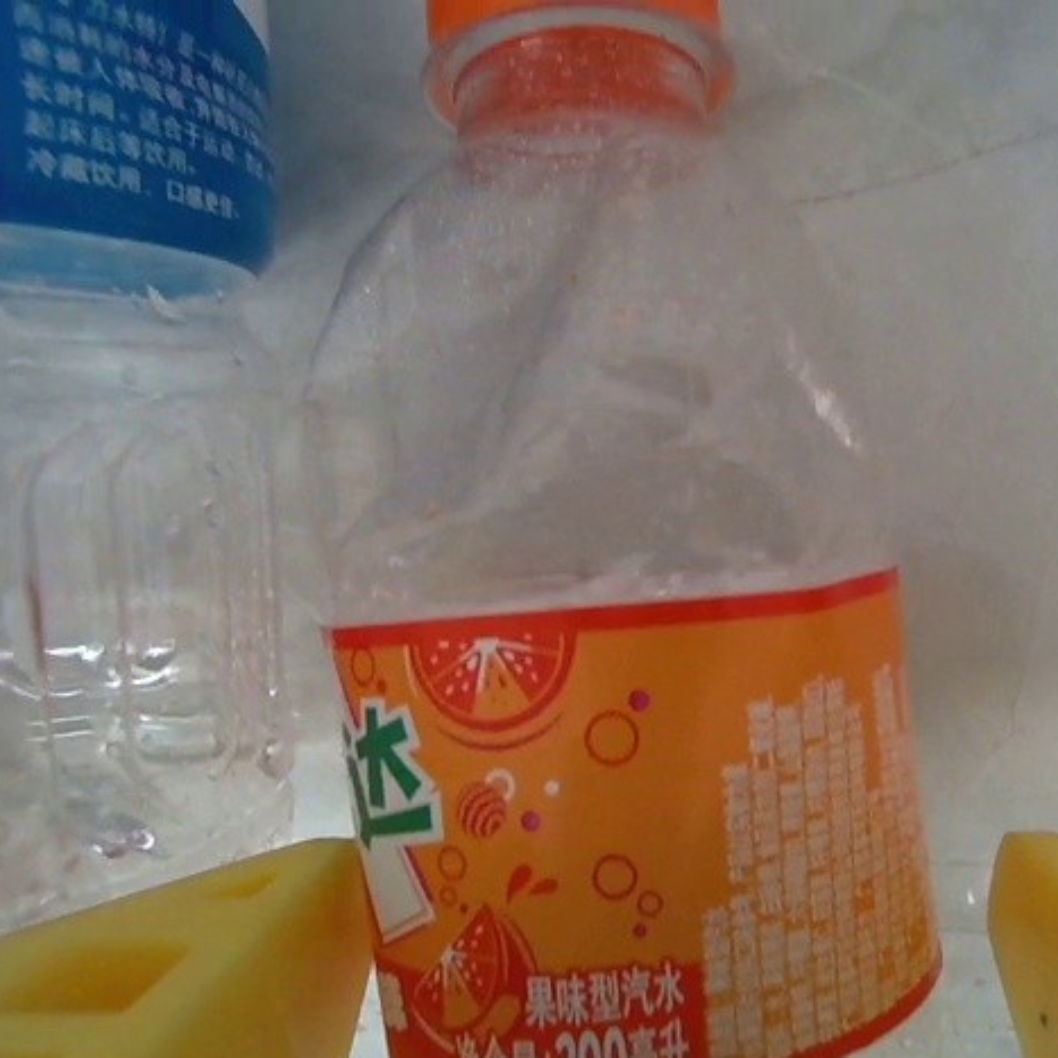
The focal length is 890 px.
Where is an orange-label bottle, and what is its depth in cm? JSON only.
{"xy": [642, 814], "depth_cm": 7.2}
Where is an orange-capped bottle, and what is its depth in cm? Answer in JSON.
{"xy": [617, 617], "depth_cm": 7.3}
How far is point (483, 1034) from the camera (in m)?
0.073
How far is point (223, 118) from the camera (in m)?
0.085
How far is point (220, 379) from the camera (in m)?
0.122
